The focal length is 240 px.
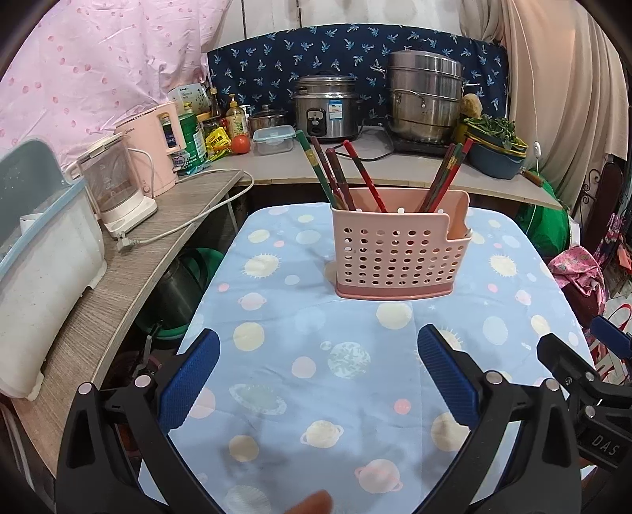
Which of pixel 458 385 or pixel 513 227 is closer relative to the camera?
pixel 458 385

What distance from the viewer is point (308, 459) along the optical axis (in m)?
0.187

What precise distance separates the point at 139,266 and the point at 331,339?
33.7 centimetres

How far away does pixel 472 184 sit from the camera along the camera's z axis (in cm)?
56.0

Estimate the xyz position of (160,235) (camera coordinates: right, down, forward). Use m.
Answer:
(-0.295, -0.039, 0.387)

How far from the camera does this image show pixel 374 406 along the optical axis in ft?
0.750

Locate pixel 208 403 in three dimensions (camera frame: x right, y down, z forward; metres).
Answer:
(-0.133, 0.180, 0.237)

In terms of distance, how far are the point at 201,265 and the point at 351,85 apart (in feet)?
2.610

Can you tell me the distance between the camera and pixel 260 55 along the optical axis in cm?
81.1

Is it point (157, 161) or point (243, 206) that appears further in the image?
point (243, 206)

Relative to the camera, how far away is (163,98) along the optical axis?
69.6cm

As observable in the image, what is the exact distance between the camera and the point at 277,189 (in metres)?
0.677

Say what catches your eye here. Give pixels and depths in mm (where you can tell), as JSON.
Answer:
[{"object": "counter", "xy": [395, 170], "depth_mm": 619}, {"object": "rice cooker", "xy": [325, 106], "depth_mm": 720}, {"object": "steel steamer pot", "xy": [424, 102], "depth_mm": 584}, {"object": "pink perforated utensil basket", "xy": [399, 253], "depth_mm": 285}, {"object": "white bin", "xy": [43, 269]}, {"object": "kettle", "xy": [114, 189], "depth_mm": 512}]

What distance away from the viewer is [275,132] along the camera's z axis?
77.4 cm

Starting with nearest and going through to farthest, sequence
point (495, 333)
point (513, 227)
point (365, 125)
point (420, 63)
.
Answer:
point (495, 333), point (513, 227), point (420, 63), point (365, 125)

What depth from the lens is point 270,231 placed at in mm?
499

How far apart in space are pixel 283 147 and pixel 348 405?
0.766m

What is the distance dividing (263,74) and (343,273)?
1.076 m
